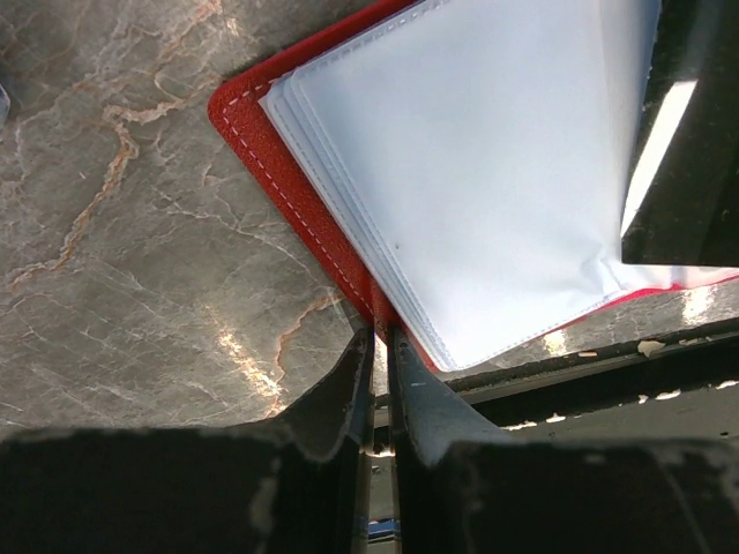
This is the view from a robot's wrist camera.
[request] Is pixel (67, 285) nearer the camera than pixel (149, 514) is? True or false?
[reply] False
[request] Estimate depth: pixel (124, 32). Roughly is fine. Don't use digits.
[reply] Nine centimetres
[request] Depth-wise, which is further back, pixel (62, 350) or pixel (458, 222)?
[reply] Pixel (62, 350)
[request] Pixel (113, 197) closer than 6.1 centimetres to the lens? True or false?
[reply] False
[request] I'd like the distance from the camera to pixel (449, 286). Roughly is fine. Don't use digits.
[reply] Twelve centimetres
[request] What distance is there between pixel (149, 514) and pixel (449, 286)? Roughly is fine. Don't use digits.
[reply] Ten centimetres
